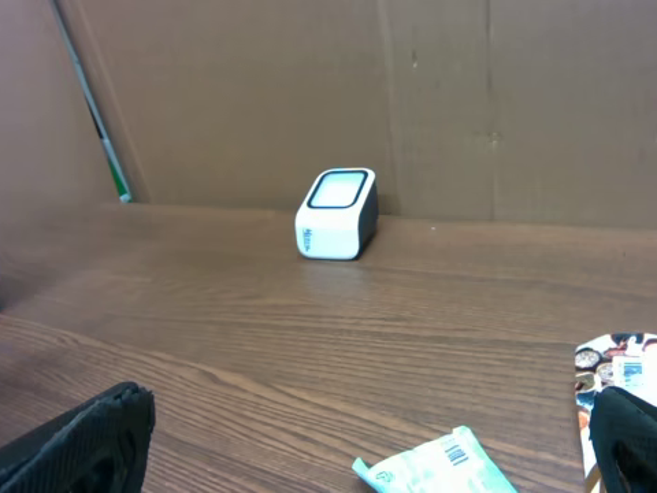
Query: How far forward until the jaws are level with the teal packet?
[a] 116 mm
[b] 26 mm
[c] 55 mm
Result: a
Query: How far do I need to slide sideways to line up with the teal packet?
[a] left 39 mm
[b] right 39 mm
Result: b
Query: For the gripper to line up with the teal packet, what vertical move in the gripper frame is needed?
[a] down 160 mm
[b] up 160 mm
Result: a
